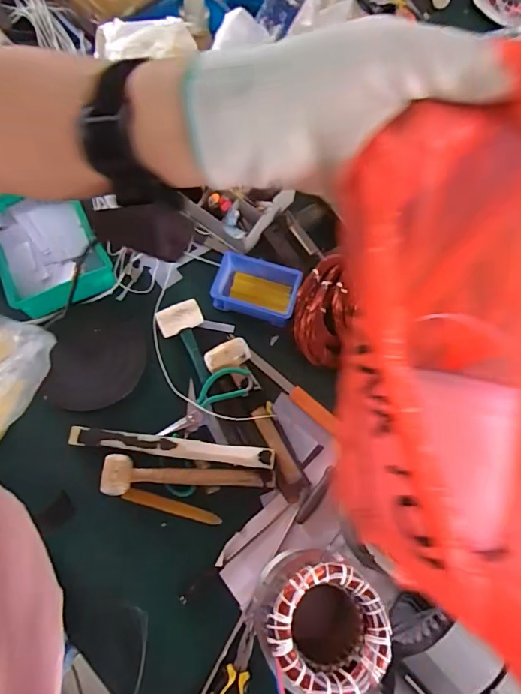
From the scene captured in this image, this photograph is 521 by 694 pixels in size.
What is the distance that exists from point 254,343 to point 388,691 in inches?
21.01

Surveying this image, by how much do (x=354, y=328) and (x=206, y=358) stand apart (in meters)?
0.493

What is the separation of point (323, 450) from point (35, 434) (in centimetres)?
47.2

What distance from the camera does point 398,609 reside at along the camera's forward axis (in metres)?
0.628

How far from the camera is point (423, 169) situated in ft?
0.713

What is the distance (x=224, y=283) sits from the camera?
0.819 meters

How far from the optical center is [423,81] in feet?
0.627

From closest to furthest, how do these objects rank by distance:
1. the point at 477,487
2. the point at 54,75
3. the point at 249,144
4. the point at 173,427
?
the point at 249,144, the point at 54,75, the point at 477,487, the point at 173,427

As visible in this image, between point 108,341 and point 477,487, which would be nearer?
point 477,487

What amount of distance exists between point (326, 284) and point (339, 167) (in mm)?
563

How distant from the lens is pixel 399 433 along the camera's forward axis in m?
0.253

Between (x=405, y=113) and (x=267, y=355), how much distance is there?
0.610 m

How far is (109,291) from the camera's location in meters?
0.799

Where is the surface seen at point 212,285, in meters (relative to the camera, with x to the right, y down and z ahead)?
(-0.091, -0.114, 0.813)

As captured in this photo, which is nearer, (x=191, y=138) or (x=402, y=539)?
(x=191, y=138)

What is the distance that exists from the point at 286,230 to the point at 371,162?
0.636 m

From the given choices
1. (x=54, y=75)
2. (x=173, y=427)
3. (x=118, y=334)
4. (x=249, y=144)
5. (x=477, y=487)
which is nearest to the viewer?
(x=249, y=144)

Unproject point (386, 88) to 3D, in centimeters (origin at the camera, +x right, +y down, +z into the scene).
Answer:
(5.4, -11.0, 18.9)

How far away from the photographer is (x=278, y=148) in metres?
0.211

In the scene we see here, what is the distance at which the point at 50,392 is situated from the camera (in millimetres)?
713

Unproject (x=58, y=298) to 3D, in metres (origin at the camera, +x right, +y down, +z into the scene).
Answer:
(-0.337, -0.080, 0.725)

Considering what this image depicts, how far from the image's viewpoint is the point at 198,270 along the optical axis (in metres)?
0.833

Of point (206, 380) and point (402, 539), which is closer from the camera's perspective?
point (402, 539)
